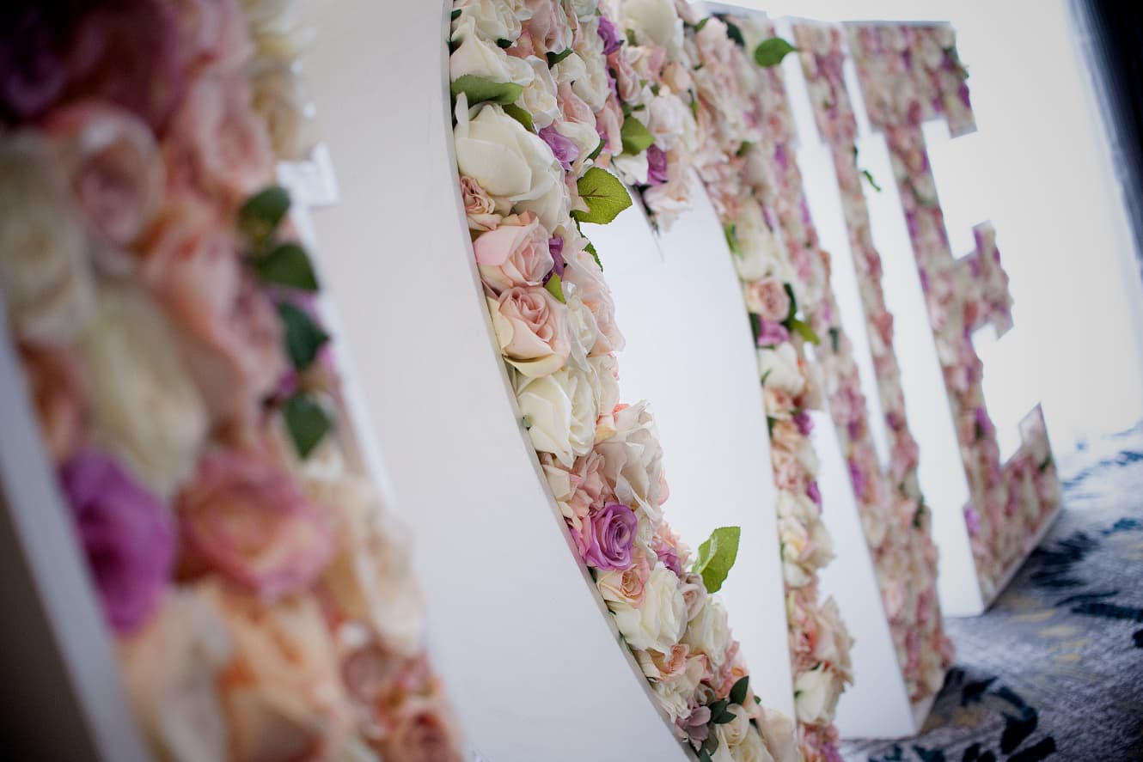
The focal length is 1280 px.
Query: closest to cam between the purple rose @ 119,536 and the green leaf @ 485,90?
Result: Between the green leaf @ 485,90 and the purple rose @ 119,536, the nearer to the camera turns out to be the purple rose.
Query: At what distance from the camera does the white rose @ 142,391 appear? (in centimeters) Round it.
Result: The distance from the camera to the white rose @ 142,391 is 56 cm.
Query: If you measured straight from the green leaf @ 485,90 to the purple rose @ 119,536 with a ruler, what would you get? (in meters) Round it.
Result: The segment joining the green leaf @ 485,90 and the purple rose @ 119,536 has a length of 0.63 m.
